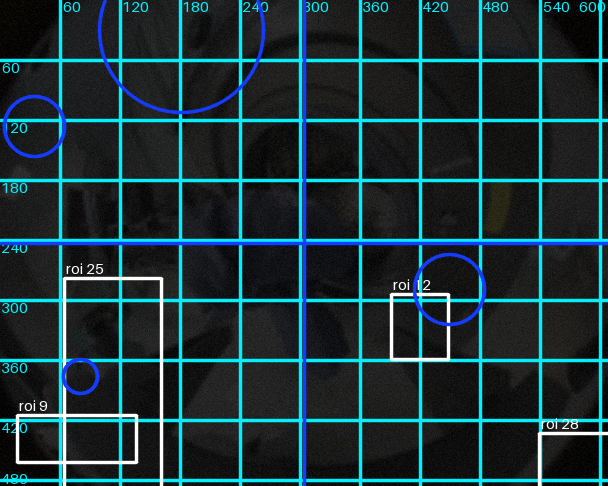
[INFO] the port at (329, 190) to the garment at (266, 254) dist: 19 inches.
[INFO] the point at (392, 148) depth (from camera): 5 inches.
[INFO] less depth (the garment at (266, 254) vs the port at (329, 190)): The garment.
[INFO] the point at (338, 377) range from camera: 16 inches.
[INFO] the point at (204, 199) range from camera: 12 inches.
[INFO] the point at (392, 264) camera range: 8 inches.
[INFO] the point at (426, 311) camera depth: 9 inches.
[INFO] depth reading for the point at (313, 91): 5 inches.
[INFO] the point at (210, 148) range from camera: 11 inches.
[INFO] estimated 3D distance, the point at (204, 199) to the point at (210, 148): 4 inches.
